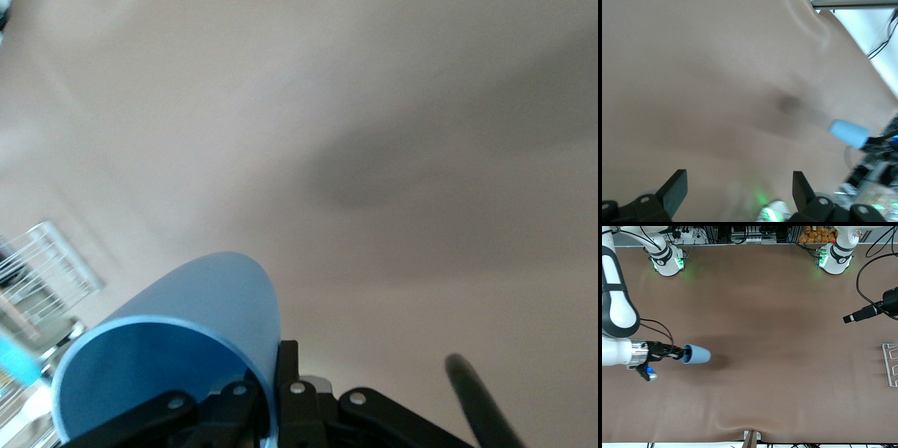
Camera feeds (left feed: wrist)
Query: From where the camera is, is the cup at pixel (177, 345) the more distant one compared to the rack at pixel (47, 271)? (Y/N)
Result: N
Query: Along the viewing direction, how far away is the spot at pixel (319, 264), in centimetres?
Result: around 49.5 centimetres
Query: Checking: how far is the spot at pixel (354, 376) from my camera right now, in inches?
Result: around 23.9 inches
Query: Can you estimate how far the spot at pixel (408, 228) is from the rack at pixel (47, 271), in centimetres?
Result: around 113.4 centimetres
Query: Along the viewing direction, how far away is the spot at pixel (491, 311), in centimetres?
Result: around 39.8 centimetres
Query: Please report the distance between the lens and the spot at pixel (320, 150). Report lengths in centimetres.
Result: around 39.3 centimetres
